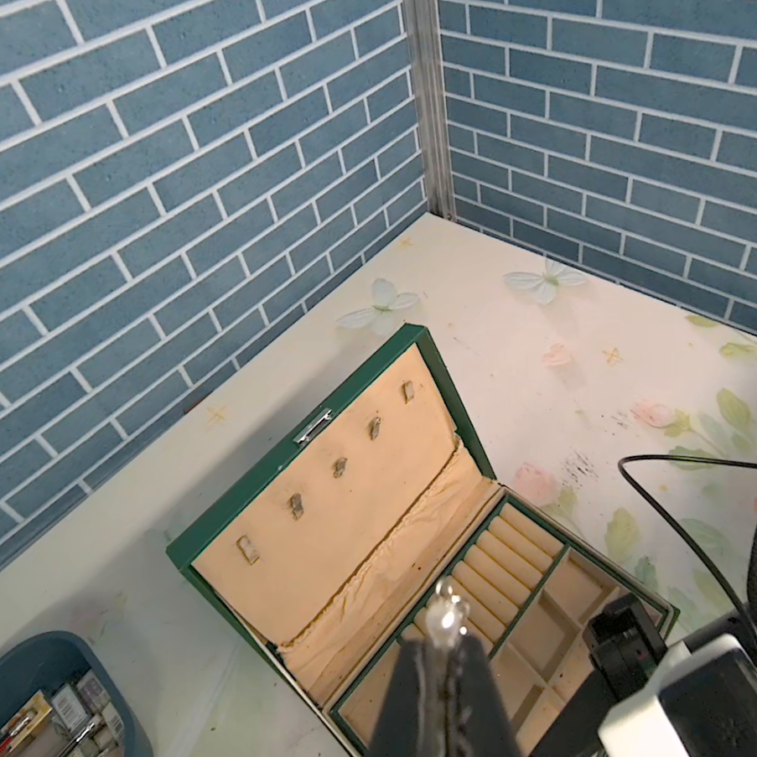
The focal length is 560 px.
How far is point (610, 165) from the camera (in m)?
0.735
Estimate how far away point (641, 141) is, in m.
0.687
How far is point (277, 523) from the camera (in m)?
0.398
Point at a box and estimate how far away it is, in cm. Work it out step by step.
Pixel: (372, 505)
Edge pixels: (295, 689), (514, 495)
Size in the image = sqrt((514 - 295)^2 + (689 - 495)^2) = 293 px
Real size: about 22.6 cm
Distance from the camera = focal length * real size / size in the image = 560 * 22.6 / 293 = 43.2 cm
